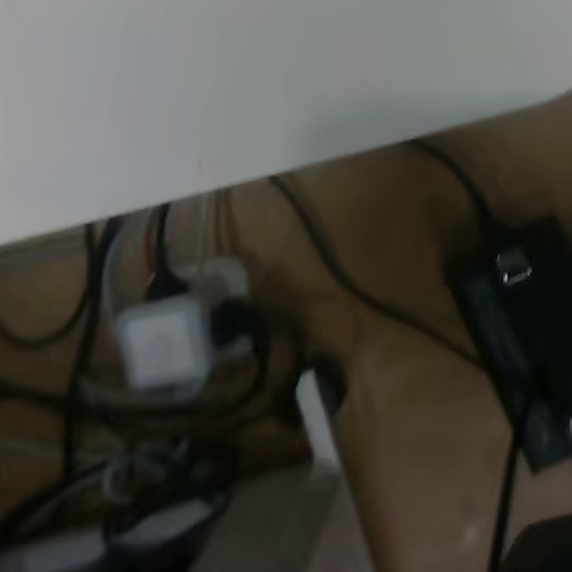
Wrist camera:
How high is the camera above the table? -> ~43.5 cm
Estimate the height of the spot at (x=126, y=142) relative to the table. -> ~0.0 cm
